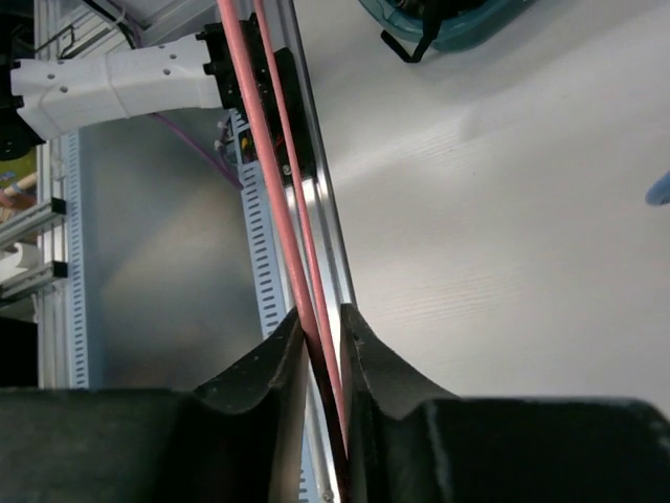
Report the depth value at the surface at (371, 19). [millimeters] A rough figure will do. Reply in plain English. 535 mm or so.
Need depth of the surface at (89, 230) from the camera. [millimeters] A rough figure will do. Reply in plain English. The surface at (89, 230) sits about 707 mm away.
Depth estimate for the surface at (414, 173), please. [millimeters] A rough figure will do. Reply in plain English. Looks like 478 mm.
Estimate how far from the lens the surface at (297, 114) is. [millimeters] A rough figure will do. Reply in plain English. Maybe 547 mm.
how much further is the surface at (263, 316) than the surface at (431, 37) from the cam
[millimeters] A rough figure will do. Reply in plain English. Around 129 mm deeper.
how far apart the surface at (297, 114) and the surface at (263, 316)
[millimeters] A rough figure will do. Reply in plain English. Around 271 mm.
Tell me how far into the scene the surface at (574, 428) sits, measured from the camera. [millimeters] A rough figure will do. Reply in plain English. 32 mm from the camera.
